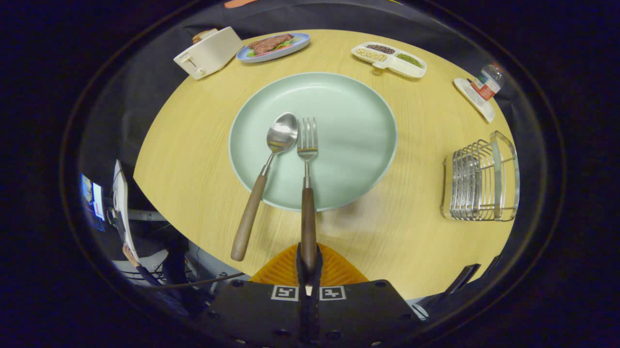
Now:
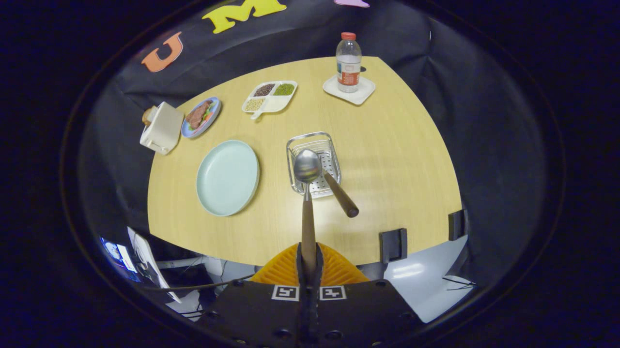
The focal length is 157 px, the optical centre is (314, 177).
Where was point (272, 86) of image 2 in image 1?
[392, 50]
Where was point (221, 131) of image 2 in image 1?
[307, 64]
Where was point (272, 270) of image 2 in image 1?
on the gripper
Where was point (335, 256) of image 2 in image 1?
on the gripper
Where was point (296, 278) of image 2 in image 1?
on the gripper
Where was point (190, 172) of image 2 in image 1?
[224, 105]
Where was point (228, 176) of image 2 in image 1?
[310, 128]
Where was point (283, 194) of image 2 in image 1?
[411, 199]
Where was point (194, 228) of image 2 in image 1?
[192, 200]
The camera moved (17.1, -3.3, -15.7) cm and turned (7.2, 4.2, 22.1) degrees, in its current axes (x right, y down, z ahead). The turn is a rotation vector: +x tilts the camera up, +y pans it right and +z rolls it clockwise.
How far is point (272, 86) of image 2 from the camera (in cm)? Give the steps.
Match in image 1: (392, 50)
Lens distortion: too large to triangulate
Depth by eye ≈ 41.8 cm
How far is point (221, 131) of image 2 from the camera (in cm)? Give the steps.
Match in image 1: (307, 64)
Lens distortion: too large to triangulate
Depth by eye ≈ 40.8 cm
